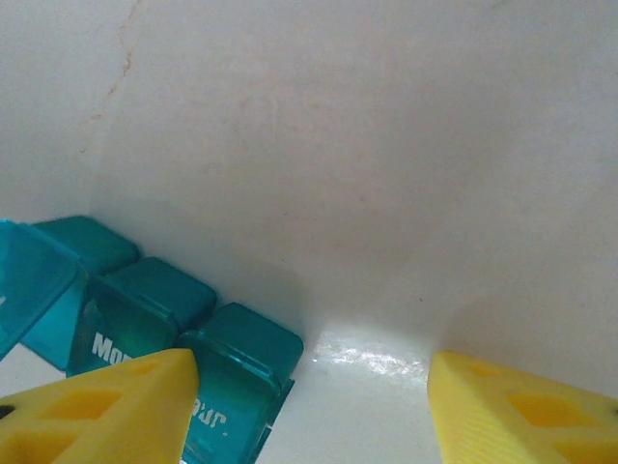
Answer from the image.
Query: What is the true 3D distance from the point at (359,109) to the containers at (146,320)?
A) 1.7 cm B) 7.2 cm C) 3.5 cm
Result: B)
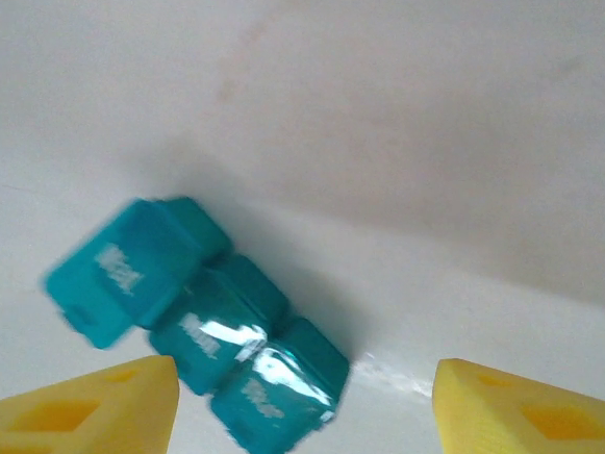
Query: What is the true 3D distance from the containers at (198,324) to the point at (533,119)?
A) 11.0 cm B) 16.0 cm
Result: A)
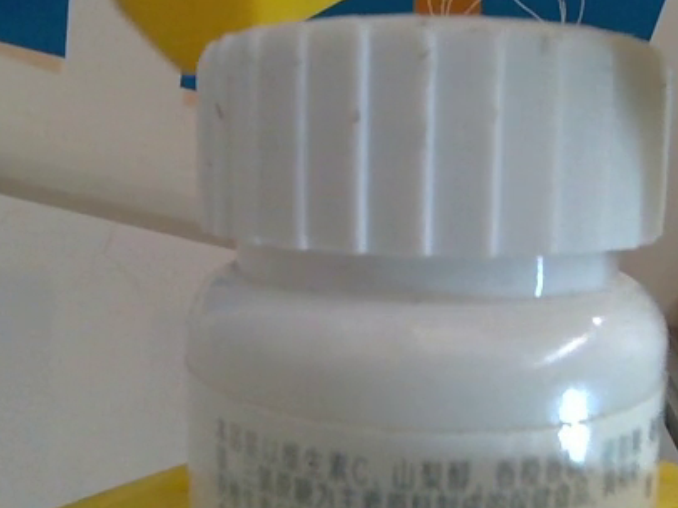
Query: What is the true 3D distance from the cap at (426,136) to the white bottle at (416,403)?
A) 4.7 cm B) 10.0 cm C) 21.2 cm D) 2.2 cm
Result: D)
